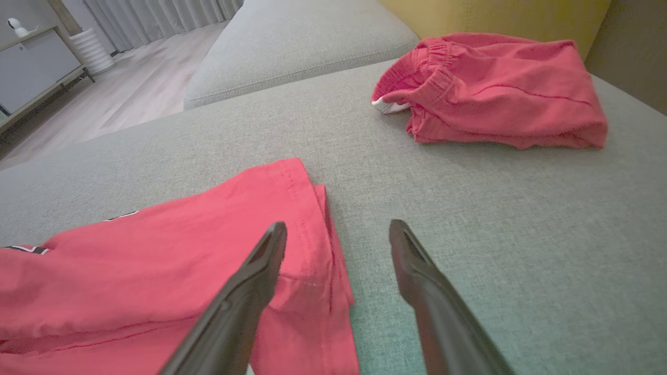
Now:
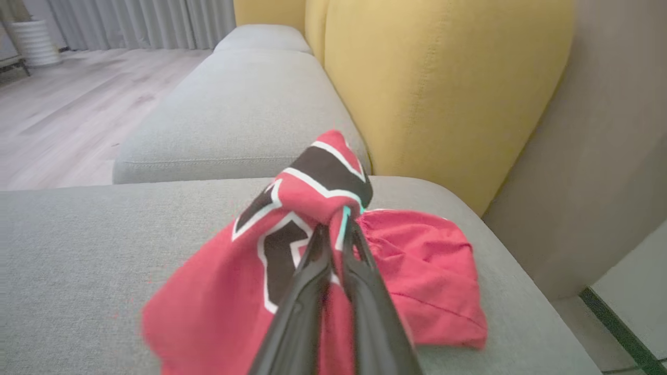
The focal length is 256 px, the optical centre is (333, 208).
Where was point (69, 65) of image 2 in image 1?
[122, 65]
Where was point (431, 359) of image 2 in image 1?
[542, 160]
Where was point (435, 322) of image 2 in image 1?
[545, 110]
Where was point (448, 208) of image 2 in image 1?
hidden
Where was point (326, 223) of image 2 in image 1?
moved
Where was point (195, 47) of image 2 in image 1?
[223, 18]
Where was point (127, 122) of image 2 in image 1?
[183, 97]
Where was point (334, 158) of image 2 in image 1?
moved
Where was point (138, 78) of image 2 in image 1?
[182, 60]
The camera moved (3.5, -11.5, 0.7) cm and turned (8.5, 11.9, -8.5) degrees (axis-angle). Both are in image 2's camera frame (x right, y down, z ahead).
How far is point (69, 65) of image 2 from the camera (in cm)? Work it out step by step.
Same point in image 1: (122, 65)
Lens distortion: too large to triangulate
Estimated depth ≈ 229.8 cm
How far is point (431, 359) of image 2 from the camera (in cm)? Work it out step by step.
Same point in image 1: (542, 160)
Lens distortion: small
Corrected for the turn = (542, 160) rotated by (-8.5, -11.9, 8.5) degrees = (466, 226)
Parallax in y = 226 - 359 = -133 px
Pixels from centre = 226 - 208 = 18 px
Depth = (focal length · move down - pixels from centre · move ahead) / parallax = (256 · (-11.5) - 18 · 0.7) / (-133) = (-2944 - 12.6) / (-133) = -2956.6 / (-133) = 22.2 cm
